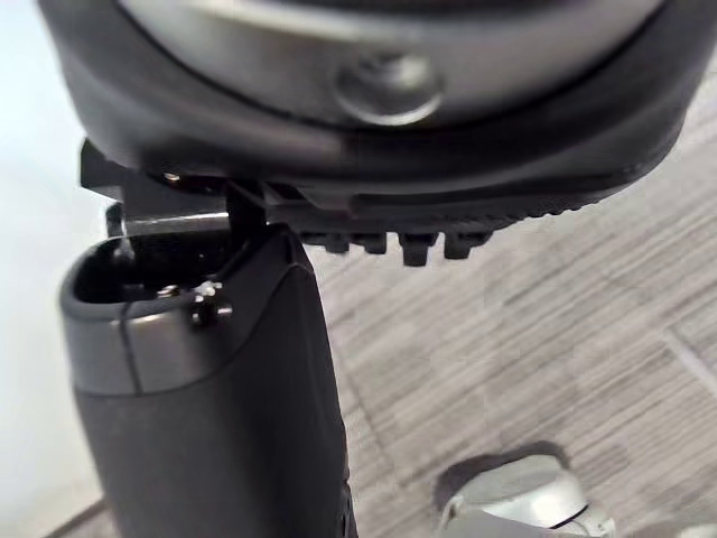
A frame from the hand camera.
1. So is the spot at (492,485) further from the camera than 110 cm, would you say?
No
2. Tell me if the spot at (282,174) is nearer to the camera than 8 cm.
Yes
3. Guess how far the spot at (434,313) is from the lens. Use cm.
The spot at (434,313) is at a depth of 59.1 cm.
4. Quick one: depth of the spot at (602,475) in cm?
The estimated depth of the spot at (602,475) from the camera is 49.4 cm.
